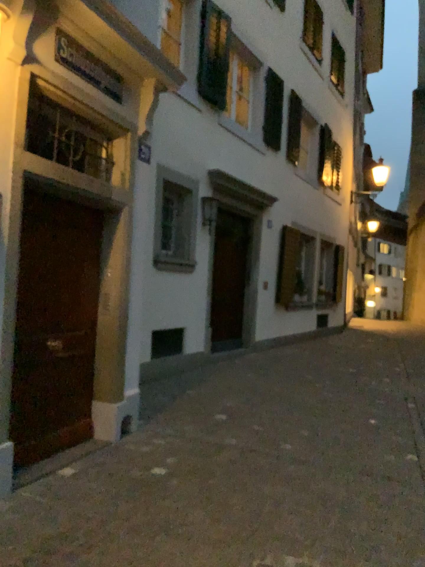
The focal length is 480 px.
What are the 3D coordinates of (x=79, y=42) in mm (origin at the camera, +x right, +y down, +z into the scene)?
(-871, -1553, 3143)

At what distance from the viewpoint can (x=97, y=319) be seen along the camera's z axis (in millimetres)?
3795

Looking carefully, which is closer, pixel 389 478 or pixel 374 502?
pixel 374 502

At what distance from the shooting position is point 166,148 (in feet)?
16.1

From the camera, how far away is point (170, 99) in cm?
466

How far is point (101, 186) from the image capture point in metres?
3.52

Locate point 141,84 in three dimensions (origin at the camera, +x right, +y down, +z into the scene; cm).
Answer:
(-56, -154, 379)

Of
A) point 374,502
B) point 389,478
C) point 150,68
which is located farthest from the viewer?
point 150,68

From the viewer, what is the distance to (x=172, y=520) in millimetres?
2600

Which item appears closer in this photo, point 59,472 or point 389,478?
point 59,472

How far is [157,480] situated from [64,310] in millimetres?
1349

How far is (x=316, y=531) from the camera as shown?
261 cm

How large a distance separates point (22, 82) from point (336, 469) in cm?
329

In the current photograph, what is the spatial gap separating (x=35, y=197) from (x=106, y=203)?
0.75 metres

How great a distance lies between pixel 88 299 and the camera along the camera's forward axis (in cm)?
377

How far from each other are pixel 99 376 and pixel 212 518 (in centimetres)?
153

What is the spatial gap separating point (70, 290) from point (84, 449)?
1187mm

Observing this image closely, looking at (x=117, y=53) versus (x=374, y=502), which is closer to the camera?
(x=374, y=502)

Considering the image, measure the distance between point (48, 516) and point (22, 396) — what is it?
0.75 metres

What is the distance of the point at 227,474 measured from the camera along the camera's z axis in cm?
325

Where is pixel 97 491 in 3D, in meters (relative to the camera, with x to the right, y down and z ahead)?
(-0.69, 1.29, 2.87)

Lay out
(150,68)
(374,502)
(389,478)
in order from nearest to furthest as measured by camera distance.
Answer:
(374,502), (389,478), (150,68)

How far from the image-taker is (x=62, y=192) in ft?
10.4
